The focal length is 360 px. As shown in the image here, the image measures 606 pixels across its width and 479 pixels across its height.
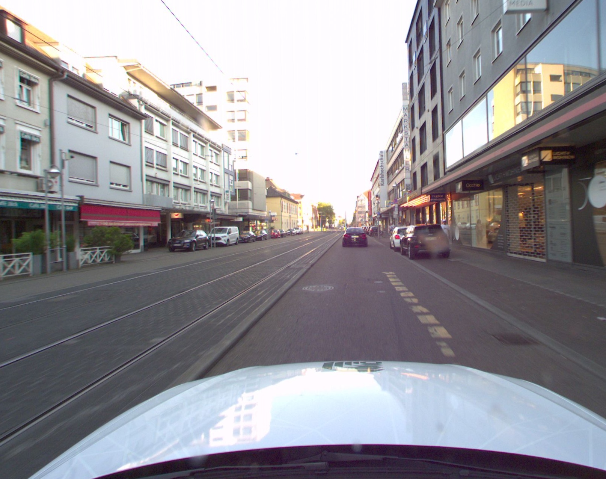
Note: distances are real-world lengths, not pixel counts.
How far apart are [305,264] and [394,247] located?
873 cm

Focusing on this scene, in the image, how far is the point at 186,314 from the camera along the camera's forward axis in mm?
6598

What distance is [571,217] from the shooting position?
984 centimetres

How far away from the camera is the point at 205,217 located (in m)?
42.3

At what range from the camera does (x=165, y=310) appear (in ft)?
23.1

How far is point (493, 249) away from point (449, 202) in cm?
758

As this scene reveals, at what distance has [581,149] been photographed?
9.21 meters

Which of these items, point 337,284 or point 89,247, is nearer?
point 337,284

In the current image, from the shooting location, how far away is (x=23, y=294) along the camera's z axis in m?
11.1

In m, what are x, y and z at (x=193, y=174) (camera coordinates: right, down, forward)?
(-11.10, -6.74, 39.57)

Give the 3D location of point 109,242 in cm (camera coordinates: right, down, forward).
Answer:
(-1006, 9, 2083)

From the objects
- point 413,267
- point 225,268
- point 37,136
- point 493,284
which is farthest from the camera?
point 37,136

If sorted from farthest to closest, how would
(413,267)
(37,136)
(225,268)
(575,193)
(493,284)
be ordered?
(37,136), (225,268), (413,267), (575,193), (493,284)

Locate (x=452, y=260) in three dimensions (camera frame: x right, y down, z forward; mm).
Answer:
(6234, 832, 14337)

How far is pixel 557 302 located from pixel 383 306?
317 cm

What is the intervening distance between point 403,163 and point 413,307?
39581 mm

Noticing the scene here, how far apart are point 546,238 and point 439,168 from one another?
16010 millimetres

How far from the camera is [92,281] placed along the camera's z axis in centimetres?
1326

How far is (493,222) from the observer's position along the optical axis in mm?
22446

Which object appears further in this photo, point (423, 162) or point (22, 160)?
point (423, 162)

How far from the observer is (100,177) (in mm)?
25531

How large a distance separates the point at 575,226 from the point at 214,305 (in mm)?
10098

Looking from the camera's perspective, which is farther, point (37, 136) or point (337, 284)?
point (37, 136)
